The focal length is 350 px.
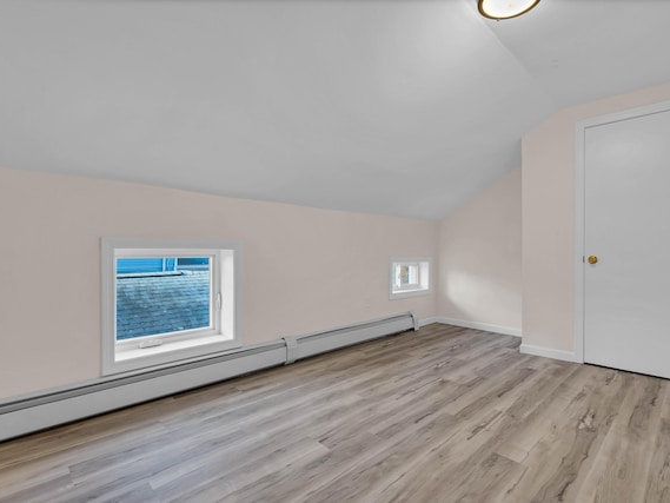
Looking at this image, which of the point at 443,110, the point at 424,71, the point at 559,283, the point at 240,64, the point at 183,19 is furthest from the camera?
the point at 559,283

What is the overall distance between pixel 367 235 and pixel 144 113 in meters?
2.29

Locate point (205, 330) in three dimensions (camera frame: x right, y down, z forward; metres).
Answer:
(-0.94, 0.58, 2.60)

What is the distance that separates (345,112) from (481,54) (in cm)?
90

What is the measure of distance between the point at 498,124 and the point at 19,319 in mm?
3411

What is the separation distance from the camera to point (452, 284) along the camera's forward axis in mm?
4297

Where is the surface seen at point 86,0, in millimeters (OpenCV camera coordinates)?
(-861, -873, 1253)

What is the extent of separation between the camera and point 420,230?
4192 millimetres

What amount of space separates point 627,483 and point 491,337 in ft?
7.82

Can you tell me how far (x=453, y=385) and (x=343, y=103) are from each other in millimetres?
1978

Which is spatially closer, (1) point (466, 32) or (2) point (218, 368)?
(1) point (466, 32)

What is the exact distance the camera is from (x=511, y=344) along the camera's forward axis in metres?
3.37

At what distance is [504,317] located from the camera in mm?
3821

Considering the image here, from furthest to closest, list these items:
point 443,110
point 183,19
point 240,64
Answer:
point 443,110 → point 240,64 → point 183,19

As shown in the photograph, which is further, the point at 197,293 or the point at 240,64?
the point at 197,293

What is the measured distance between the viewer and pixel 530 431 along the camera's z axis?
5.67ft

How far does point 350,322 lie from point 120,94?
8.27 feet

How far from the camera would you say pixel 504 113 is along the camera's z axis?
108 inches

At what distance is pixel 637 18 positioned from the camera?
1.81 metres

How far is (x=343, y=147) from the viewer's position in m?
2.48

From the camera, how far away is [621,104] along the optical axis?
263cm

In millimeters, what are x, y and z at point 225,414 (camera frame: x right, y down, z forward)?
(-602, 901, 1958)

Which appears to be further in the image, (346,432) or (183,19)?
(346,432)
